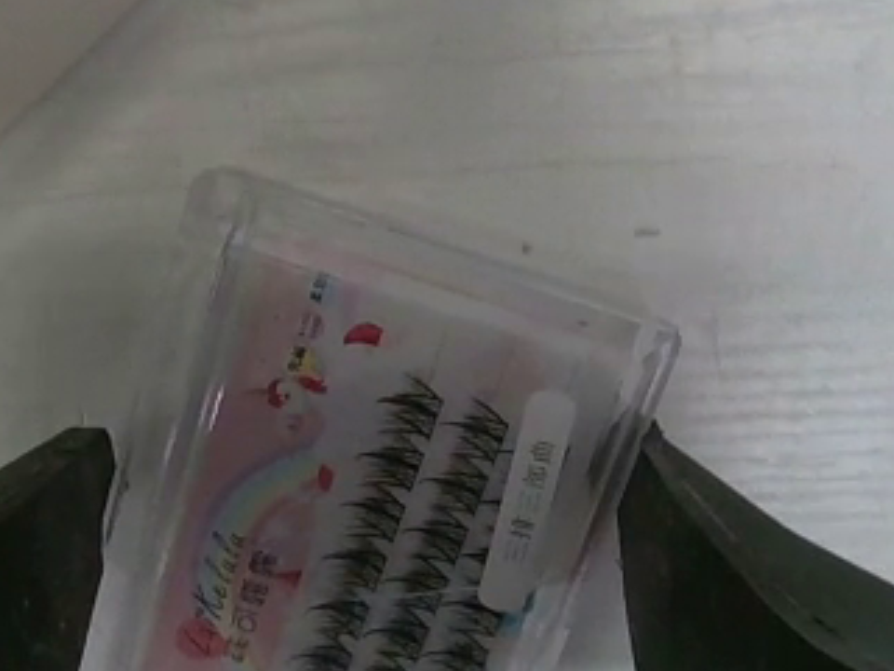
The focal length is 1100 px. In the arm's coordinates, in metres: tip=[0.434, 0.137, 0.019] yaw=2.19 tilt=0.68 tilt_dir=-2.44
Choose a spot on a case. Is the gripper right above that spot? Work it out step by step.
Case: at (389, 423)
Going straight down, the gripper lands at: (365, 462)
Error right in the image ≈ 0.004 m
Error up in the image ≈ 0.008 m
Image right, in the arm's axes = (cos(yaw), sin(yaw)) = (cos(2.19), sin(2.19)) = (-0.580, 0.814)
Image up, in the arm's axes = (-sin(yaw), cos(yaw)) = (-0.814, -0.580)
Move = error right × image right + error up × image up = 0.004 × (-0.580, 0.814) + 0.008 × (-0.814, -0.580) = (-0.009, -0.001) m
New position = tip + move = (0.434, 0.137) + (-0.009, -0.001) = (0.425, 0.136) m
Distance to move = √((-0.009)² + (-0.001)²) = 0.009 m
Lined up (within 0.02 m)? 0.009 < 0.02, so yes
